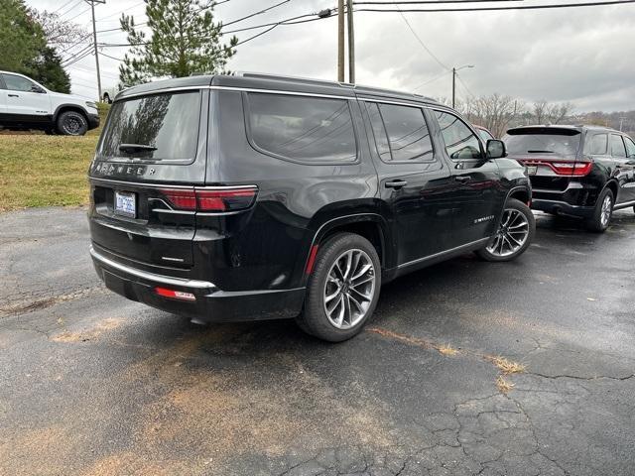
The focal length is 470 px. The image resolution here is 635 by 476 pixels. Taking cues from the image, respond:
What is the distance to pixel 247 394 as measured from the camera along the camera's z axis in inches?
115

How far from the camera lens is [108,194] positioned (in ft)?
10.9

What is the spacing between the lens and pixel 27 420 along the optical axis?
8.68 ft

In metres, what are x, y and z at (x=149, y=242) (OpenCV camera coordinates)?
(-1.05, 0.03, 2.94)

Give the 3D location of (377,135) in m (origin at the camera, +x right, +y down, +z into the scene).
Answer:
(0.48, -0.83, 3.79)

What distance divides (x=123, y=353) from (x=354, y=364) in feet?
5.54

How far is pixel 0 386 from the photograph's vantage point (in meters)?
2.99

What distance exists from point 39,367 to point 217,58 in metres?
17.8

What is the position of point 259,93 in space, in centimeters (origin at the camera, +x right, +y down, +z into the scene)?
(-38, -94, 306)

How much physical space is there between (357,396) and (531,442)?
3.22 ft

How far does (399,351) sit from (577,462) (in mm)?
1362

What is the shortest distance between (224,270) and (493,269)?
3.77 metres

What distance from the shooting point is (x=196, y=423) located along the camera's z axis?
2.63m

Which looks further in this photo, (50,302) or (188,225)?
(50,302)

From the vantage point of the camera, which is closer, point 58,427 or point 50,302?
point 58,427

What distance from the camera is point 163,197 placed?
2855 millimetres

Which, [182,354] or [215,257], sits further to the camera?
[182,354]

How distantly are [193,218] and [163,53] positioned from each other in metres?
17.5

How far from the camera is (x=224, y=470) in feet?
7.47

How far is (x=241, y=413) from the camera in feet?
8.96

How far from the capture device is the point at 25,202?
29.0ft

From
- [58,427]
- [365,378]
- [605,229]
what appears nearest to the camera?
[58,427]

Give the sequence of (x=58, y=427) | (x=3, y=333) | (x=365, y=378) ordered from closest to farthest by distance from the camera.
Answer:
(x=58, y=427)
(x=365, y=378)
(x=3, y=333)
